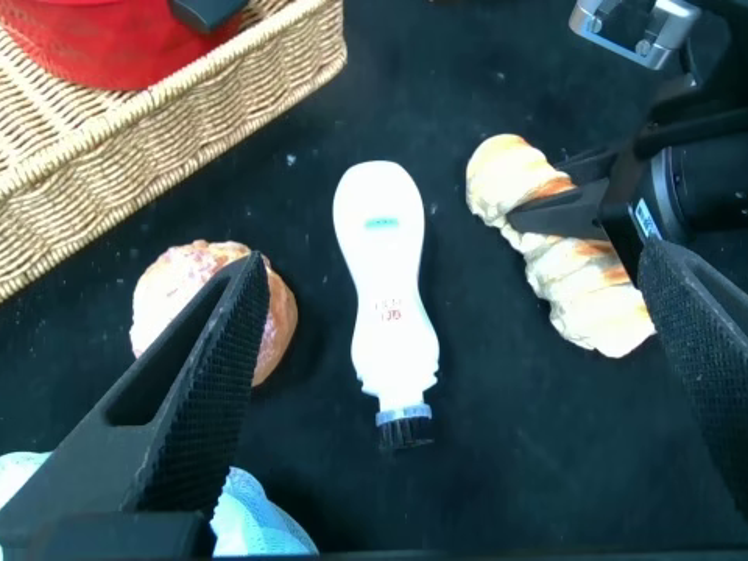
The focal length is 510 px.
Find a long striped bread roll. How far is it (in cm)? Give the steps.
Location: (575, 275)
Edge pixels: (483, 142), (632, 350)
Size in the image = sqrt((632 - 483)^2 + (350 - 142)^2) = 256 px
True size ≈ 14.1 cm
Depth = focal length * true size / size in the image = 510 * 14.1 / 256 = 28.1 cm
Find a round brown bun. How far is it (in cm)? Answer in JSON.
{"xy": [175, 278], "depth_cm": 21.8}
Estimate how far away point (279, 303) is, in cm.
23.6
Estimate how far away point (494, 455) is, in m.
0.254
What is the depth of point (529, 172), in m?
0.281
